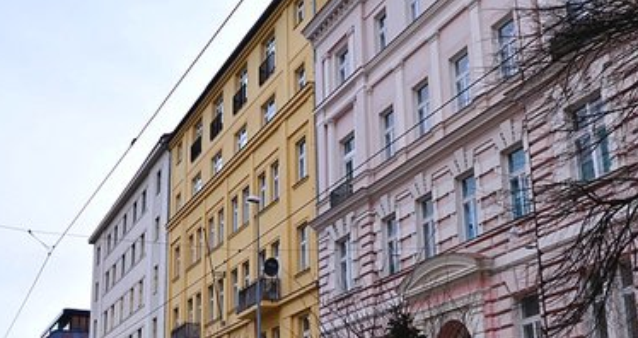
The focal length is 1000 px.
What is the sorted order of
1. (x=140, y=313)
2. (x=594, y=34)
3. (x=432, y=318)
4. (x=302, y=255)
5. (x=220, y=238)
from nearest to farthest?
(x=594, y=34), (x=432, y=318), (x=302, y=255), (x=220, y=238), (x=140, y=313)

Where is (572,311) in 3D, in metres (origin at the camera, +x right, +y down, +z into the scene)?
(3.41, 1.93, 13.34)

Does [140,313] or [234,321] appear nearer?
[234,321]

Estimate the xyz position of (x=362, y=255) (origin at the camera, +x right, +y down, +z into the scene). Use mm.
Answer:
(1348, 2668, 31055)

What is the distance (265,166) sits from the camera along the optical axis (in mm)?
41268

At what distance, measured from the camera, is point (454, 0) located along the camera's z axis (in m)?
27.6

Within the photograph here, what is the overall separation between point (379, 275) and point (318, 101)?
8861 millimetres

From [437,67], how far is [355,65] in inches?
239

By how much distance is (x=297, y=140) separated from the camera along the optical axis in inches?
1515

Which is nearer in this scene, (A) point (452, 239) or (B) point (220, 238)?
(A) point (452, 239)

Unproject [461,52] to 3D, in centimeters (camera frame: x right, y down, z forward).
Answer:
(389, -320, 2716)

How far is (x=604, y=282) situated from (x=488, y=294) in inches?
440

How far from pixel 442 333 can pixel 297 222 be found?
465 inches

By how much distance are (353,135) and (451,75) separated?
6.52 m

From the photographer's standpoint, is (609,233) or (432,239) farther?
(432,239)

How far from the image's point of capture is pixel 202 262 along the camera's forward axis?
48.8m

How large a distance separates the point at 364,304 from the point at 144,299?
101 feet

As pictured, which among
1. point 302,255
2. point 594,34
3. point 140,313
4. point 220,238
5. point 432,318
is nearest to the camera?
point 594,34

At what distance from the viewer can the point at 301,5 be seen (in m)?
39.9

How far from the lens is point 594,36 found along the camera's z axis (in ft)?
41.2

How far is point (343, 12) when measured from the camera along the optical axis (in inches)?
1383

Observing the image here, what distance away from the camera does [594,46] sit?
12643 millimetres

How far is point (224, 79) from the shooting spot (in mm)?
48675
